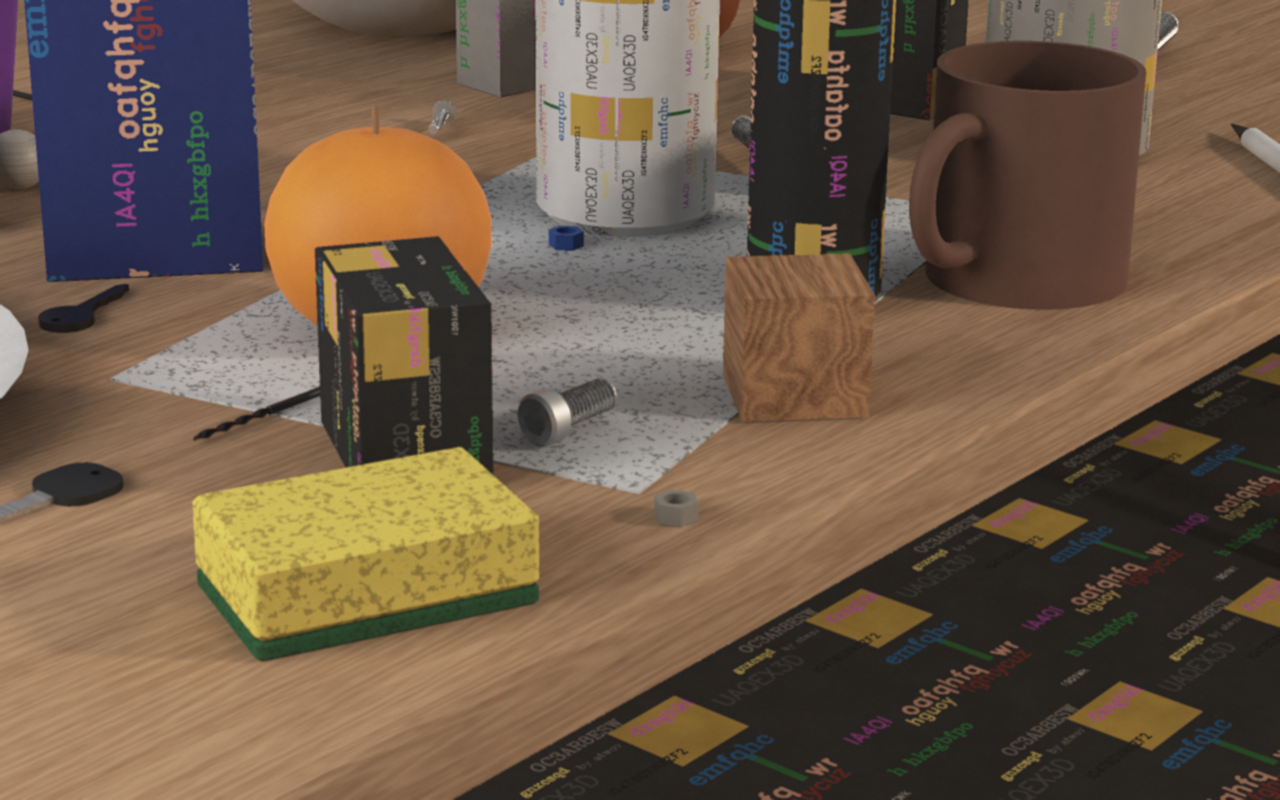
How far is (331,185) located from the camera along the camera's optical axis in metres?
0.903

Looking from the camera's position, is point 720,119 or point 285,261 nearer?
point 285,261

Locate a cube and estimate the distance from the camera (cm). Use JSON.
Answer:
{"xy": [798, 337], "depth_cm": 86.6}

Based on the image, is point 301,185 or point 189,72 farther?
point 189,72

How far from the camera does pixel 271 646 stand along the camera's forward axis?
27.90 inches

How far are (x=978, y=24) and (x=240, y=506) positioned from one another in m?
0.791

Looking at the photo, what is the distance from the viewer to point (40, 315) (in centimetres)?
95.8

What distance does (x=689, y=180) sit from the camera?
105.8cm

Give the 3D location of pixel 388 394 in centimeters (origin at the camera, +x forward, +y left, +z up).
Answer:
(79.8, 7.9, 0.2)

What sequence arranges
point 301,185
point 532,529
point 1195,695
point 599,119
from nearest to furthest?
point 532,529, point 301,185, point 599,119, point 1195,695

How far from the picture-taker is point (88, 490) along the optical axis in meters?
0.810

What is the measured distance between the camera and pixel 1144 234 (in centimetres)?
107.6

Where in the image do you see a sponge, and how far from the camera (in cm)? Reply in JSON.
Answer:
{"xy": [364, 552], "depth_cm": 71.2}

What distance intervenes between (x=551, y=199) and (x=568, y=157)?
0.023 metres

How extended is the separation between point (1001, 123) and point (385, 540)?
0.356 meters

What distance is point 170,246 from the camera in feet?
3.303

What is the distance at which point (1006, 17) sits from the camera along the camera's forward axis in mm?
1145

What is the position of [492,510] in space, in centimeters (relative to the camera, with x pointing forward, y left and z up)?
(73.6, 4.3, -3.2)

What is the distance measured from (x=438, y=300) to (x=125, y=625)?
14.5 centimetres
